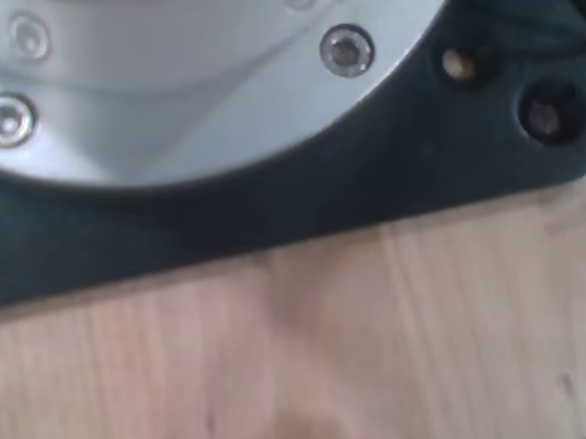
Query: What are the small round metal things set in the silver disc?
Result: They are screws or bolts with recessed heads.
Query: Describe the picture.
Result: A blurry close-up shows part of a round silver metal piece with bolts, on a dark plate with holes, resting on a pale wooden surface.
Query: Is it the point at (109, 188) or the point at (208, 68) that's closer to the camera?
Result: The point at (208, 68)
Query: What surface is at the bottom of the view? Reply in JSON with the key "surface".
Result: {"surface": "light wood"}
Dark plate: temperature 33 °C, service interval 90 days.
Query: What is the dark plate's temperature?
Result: The dark plate's temperature is 33 °C.
